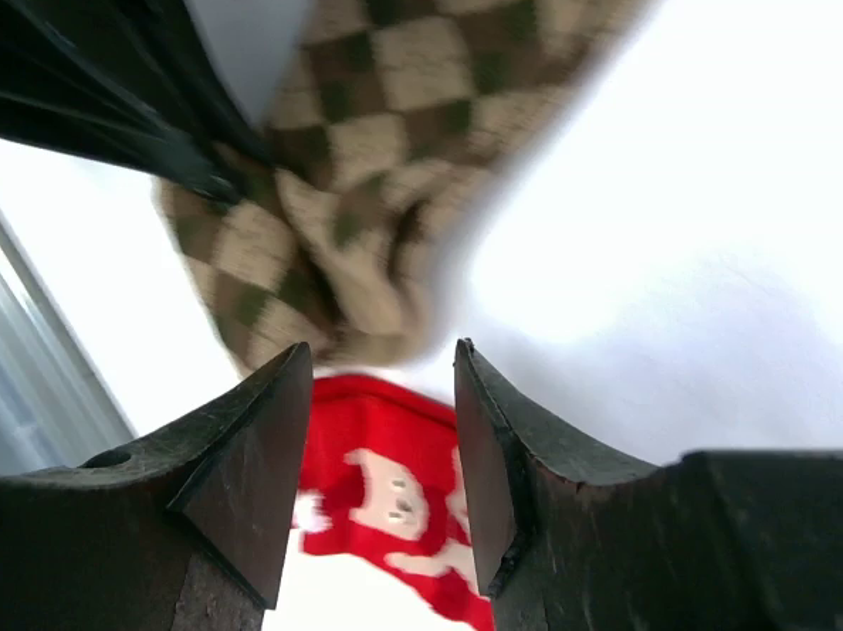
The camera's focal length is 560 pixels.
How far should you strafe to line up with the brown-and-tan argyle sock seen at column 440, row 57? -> 1.6cm right
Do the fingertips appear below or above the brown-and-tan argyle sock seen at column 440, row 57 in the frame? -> below
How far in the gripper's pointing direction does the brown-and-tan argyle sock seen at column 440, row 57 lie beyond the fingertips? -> 7.1cm
